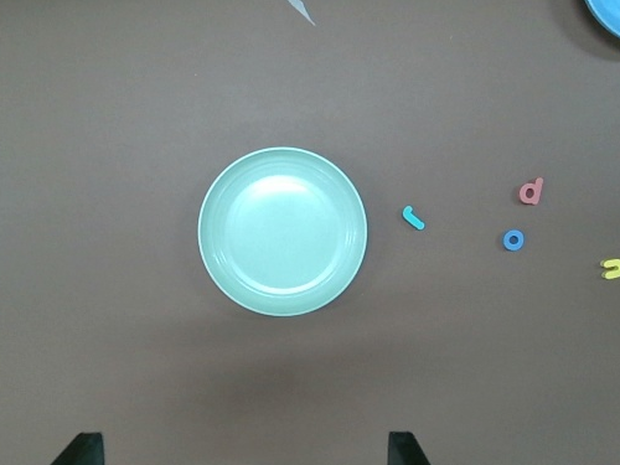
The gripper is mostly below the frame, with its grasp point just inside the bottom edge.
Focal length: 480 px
1. fingertips—the green plate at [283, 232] distance (cm)?
About 42.9 cm straight-line.
